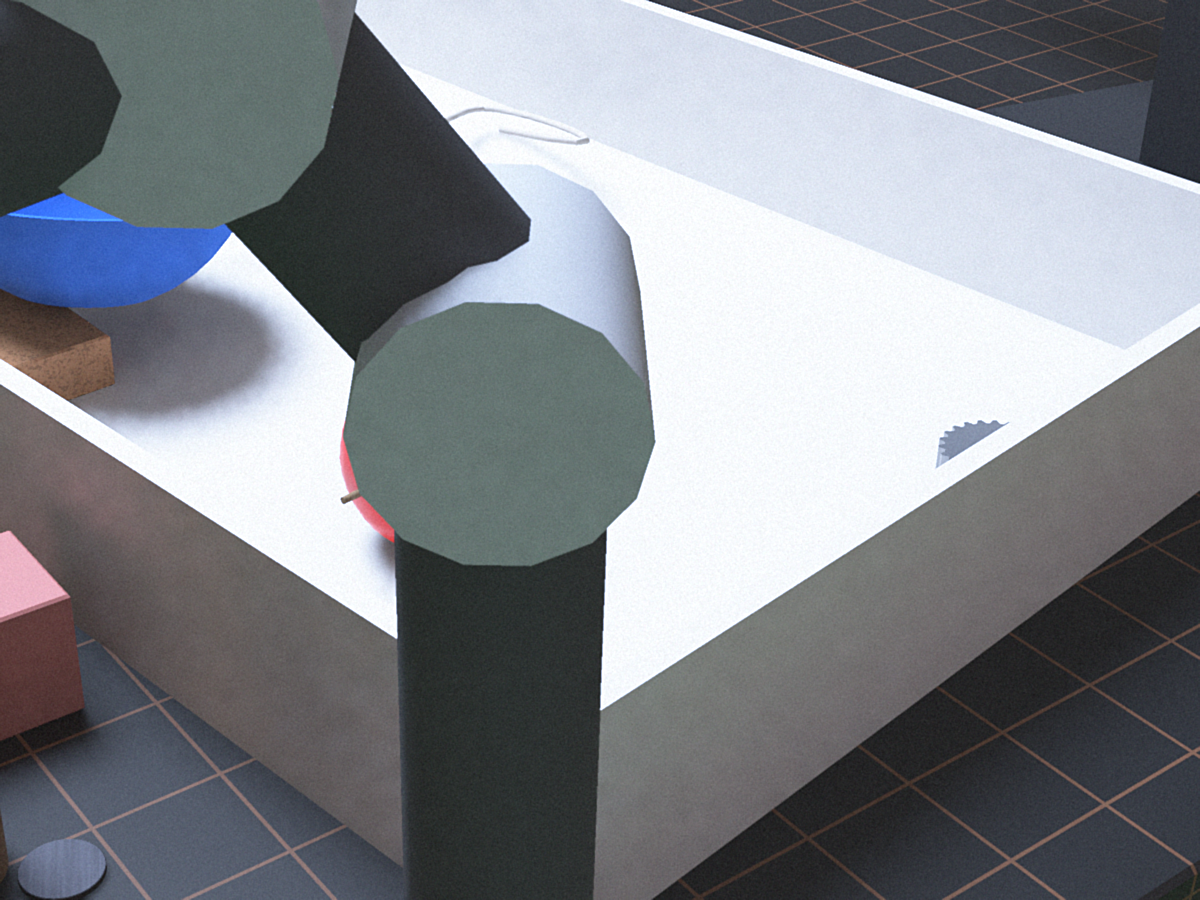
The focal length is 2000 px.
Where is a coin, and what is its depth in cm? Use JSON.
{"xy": [62, 870], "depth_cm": 51.9}
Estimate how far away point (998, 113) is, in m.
0.974
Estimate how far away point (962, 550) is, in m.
0.577
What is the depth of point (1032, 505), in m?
0.601
